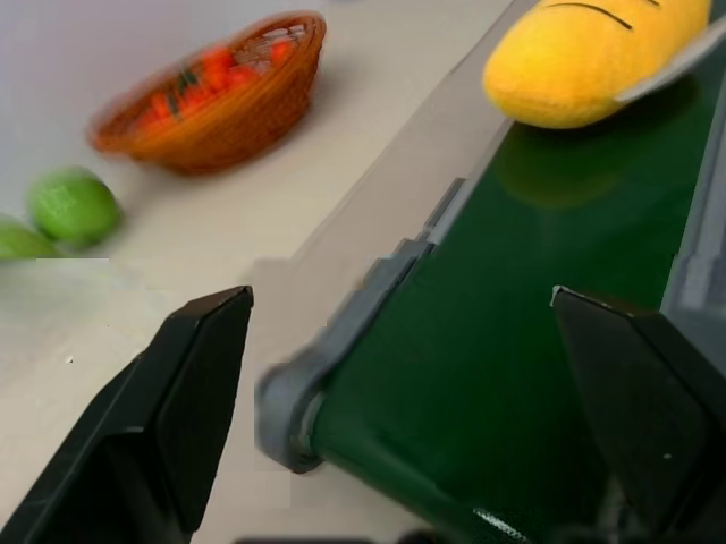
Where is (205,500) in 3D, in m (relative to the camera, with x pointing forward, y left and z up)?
(0.075, 0.026, -0.038)

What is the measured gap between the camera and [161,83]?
1.611ft

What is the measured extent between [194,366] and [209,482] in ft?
0.071

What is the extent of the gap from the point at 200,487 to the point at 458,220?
0.148 m

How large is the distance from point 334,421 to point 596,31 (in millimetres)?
198

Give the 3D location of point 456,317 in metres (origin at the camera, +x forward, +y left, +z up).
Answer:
(0.153, -0.032, -0.015)

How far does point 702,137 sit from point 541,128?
0.066 meters

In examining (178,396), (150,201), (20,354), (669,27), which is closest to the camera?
(178,396)

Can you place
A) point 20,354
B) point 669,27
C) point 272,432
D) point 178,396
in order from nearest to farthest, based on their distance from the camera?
point 178,396 < point 272,432 < point 669,27 < point 20,354

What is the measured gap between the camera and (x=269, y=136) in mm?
404

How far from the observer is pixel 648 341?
0.233 ft

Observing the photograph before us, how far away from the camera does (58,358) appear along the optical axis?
0.293 m

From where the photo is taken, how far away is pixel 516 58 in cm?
20.7

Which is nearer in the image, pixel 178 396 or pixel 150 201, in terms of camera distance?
pixel 178 396

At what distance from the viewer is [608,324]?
0.081m

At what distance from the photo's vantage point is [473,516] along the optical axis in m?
0.106

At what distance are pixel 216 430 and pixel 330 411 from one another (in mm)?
65

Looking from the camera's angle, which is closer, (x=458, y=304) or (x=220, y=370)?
(x=220, y=370)

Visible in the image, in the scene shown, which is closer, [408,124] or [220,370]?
[220,370]

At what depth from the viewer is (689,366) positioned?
0.066 metres

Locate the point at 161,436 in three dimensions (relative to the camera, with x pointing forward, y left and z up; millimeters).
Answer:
(61, 27, -22)

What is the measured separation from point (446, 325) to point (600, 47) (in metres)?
0.147

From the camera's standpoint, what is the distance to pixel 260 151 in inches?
16.18
